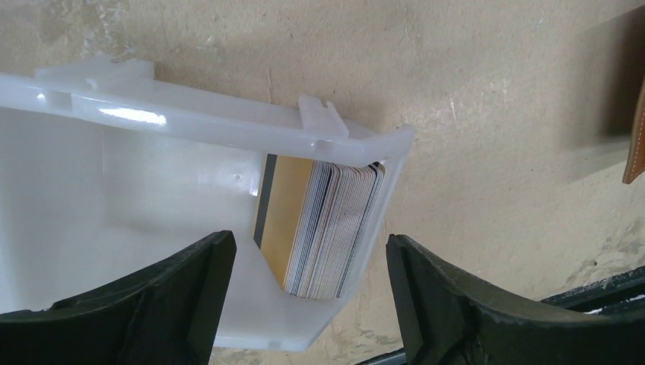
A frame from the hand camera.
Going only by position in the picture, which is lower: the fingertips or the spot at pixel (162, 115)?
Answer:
the fingertips
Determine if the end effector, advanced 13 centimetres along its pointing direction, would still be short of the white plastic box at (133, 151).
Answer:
no
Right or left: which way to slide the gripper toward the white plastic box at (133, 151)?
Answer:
left
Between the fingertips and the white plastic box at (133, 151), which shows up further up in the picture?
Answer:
the white plastic box at (133, 151)
